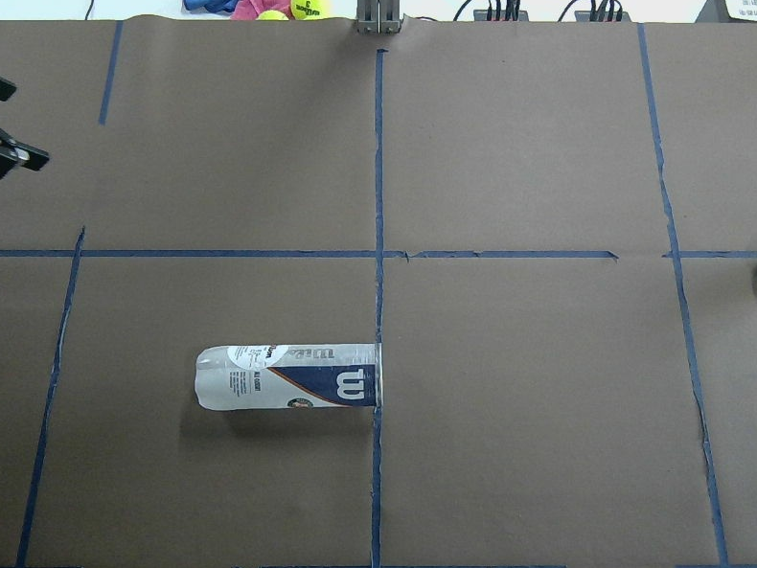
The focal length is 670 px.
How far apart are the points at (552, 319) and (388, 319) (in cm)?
21.1
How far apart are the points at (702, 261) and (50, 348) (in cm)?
85.8
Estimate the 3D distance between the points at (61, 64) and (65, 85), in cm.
4.4
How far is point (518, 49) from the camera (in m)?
1.02
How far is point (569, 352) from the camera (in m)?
0.85
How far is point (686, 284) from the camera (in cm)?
88.5
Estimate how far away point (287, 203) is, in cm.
92.7
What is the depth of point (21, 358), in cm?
83.8
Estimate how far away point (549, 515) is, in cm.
78.4
